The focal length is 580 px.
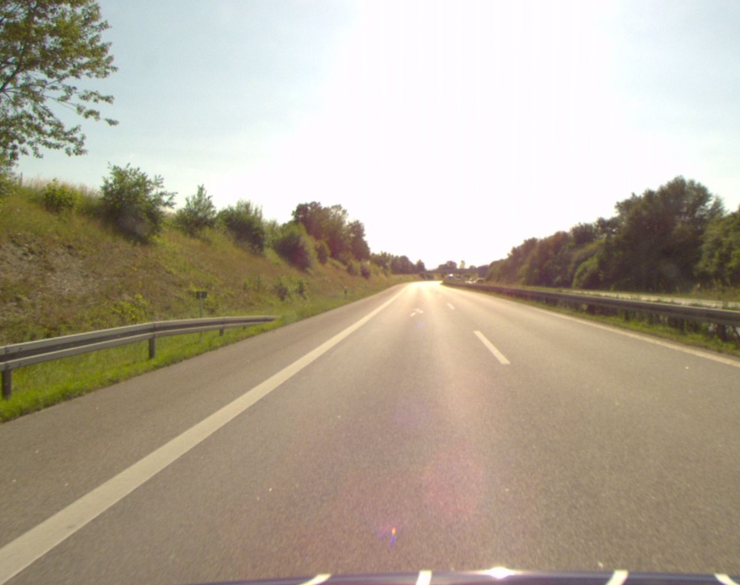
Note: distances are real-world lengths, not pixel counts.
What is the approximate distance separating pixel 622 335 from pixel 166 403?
11328 millimetres

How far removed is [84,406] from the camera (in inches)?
334

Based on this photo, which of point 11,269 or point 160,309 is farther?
point 160,309

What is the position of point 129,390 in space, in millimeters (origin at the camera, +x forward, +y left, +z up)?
(9556, 3723, -1538)

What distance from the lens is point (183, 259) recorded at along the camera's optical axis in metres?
30.8

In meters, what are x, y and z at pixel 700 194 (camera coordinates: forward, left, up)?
(56.16, -34.19, 10.04)

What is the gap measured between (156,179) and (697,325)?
2611 centimetres

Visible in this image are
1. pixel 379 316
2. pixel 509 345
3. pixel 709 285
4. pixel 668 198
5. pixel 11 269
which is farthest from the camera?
pixel 668 198

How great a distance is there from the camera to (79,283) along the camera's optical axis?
19.1 meters

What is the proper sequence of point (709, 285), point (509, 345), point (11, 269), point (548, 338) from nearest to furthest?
point (509, 345), point (548, 338), point (11, 269), point (709, 285)

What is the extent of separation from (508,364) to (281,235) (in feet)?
166

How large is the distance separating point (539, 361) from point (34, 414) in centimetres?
812

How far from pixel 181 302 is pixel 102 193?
337 inches

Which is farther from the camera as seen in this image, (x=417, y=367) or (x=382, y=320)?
(x=382, y=320)

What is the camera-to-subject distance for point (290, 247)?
5885cm

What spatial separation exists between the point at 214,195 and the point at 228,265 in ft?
25.1

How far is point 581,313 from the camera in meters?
22.4

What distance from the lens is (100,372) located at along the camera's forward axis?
12.4 meters

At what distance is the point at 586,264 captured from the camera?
74.8 meters

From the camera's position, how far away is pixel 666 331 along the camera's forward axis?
1512 cm

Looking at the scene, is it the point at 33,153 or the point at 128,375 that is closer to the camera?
the point at 128,375

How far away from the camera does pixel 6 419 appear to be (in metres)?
7.17

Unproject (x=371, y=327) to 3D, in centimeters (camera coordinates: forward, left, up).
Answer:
(1938, -16, -116)
